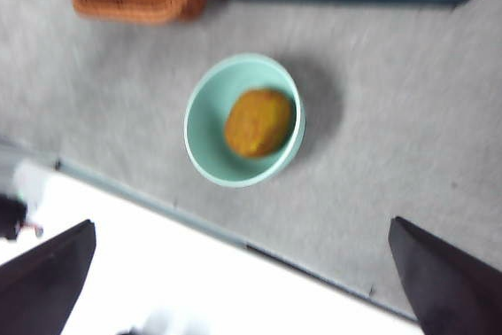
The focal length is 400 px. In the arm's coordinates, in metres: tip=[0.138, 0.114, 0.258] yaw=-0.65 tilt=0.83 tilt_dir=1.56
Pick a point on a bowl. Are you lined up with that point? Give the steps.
Bowl: pixel (204, 150)
Going straight down, the gripper lands at: (405, 240)
Gap right in the image ~ -0.165 m
Gap up in the image ~ 0.082 m
Image right, in the arm's axes = (cos(yaw), sin(yaw)) = (cos(-0.65), sin(-0.65)) = (0.796, -0.605)
Image up, in the arm's axes = (-sin(yaw), cos(yaw)) = (0.605, 0.796)
Move = gap right * image right + gap up * image up = -0.165 * (0.796, -0.605) + 0.082 * (0.605, 0.796) = (-0.082, 0.165) m
Target = tip + move = (0.138, 0.114) + (-0.082, 0.165) = (0.056, 0.279) m
Length of the move = sqrt((-0.082)**2 + 0.165**2) = 0.184 m
Lined up (within 0.02 m)? 0.184 >= 0.02, so no
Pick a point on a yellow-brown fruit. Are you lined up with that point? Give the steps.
Yellow-brown fruit: pixel (258, 122)
Going straight down, the gripper lands at: (405, 240)
Gap right in the image ~ -0.105 m
Gap up in the image ~ 0.101 m
Image right, in the arm's axes = (cos(yaw), sin(yaw)) = (cos(-0.65), sin(-0.65)) = (0.796, -0.605)
Image up, in the arm's axes = (-sin(yaw), cos(yaw)) = (0.605, 0.796)
Move = gap right * image right + gap up * image up = -0.105 * (0.796, -0.605) + 0.101 * (0.605, 0.796) = (-0.022, 0.144) m
Target = tip + move = (0.138, 0.114) + (-0.022, 0.144) = (0.116, 0.258) m
Length of the move = sqrt((-0.022)**2 + 0.144**2) = 0.146 m
Lined up (within 0.02 m)? 0.146 >= 0.02, so no
